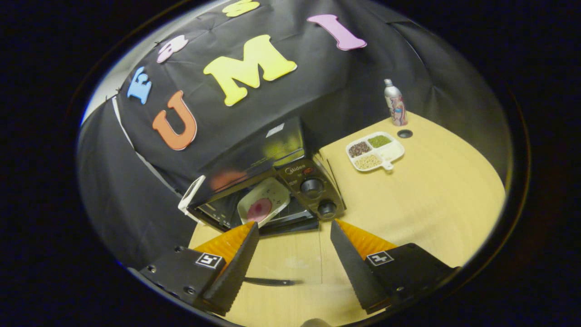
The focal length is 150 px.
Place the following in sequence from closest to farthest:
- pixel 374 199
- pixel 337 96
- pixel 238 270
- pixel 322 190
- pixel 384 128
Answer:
1. pixel 238 270
2. pixel 322 190
3. pixel 374 199
4. pixel 384 128
5. pixel 337 96

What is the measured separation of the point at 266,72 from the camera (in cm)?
49.3

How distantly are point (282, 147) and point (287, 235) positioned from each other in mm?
247

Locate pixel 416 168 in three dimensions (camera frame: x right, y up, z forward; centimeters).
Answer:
(31.1, -0.4, 27.0)

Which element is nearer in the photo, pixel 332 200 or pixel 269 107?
pixel 332 200

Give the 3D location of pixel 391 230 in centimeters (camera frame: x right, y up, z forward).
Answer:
(19.0, -13.8, 20.7)

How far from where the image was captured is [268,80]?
51.4 centimetres

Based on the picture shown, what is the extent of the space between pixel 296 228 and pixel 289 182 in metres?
0.149

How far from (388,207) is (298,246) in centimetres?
22.2

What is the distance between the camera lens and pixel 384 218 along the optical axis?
0.237 m

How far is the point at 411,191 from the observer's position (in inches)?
9.41

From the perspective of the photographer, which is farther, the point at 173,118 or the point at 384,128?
the point at 173,118

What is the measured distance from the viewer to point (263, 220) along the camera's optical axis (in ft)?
1.008

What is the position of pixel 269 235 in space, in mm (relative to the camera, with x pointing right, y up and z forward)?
(-59, -195, 330)

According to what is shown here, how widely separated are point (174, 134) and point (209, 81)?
422mm

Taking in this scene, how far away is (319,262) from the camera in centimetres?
23.2

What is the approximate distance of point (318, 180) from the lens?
0.227m

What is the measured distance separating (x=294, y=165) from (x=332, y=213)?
0.440 feet

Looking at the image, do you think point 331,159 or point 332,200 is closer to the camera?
point 332,200

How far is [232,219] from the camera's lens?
385 mm

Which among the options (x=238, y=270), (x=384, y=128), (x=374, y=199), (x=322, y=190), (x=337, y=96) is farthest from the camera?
(x=337, y=96)

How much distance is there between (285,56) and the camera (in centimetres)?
44.5

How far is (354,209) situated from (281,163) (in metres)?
0.210
